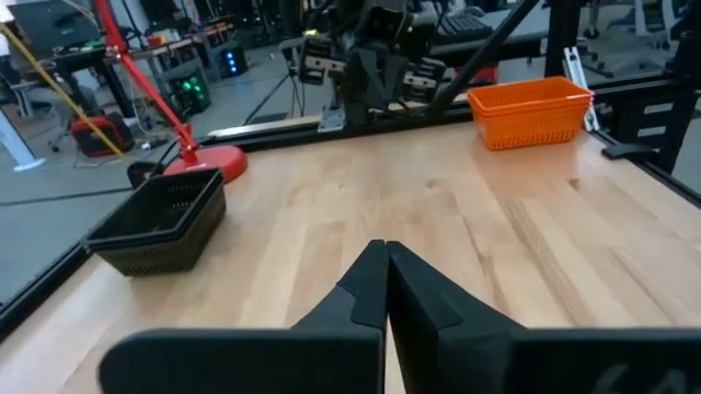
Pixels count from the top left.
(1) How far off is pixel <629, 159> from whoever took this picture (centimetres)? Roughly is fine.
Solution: That's 46 cm.
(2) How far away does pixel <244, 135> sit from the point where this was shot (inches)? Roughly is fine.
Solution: I'd say 30 in.
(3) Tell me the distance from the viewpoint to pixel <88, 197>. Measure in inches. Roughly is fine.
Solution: Its depth is about 105 in.
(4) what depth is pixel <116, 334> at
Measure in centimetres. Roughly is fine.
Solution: 35 cm from the camera.
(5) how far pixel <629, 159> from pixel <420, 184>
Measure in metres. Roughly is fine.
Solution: 0.28 m or so.
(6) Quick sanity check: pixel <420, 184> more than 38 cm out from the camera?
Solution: Yes.
